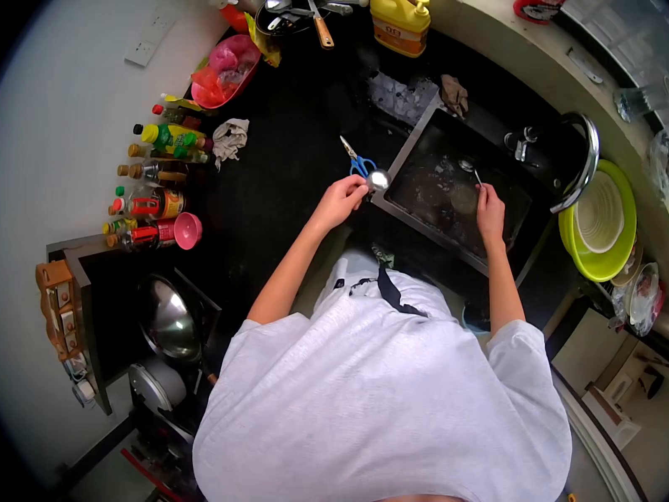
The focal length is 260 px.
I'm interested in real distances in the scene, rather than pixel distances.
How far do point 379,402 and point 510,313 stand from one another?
1.093 ft

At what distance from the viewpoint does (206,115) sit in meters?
0.680

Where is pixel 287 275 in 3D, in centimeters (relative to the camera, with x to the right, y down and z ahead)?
(-8.1, 4.2, 43.9)

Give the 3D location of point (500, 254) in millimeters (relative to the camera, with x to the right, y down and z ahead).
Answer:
(347, 7, 461)

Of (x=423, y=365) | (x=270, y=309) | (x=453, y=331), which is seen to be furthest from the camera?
(x=270, y=309)

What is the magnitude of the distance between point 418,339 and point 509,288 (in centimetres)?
25.4

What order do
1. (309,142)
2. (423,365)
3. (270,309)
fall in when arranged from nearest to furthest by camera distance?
(423,365) → (270,309) → (309,142)

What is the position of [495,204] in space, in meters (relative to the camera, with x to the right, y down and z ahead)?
(0.363, -0.106, 0.495)

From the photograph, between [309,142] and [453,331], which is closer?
[453,331]

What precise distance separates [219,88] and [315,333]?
0.703m

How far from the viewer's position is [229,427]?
18.4 cm

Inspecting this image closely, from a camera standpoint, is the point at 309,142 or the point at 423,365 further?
the point at 309,142

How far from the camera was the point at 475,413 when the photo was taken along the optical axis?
206 millimetres

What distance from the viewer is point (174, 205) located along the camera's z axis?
71.7cm

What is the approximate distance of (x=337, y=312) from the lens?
1.022 ft

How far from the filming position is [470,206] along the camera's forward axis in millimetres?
735

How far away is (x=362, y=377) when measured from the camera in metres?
0.249

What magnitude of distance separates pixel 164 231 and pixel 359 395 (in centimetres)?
80.3

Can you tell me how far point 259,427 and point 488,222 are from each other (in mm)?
559

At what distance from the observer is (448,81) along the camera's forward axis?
0.513 meters

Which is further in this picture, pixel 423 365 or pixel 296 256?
pixel 296 256

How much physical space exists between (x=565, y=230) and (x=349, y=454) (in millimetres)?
719

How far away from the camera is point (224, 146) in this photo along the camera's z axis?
72.0 centimetres
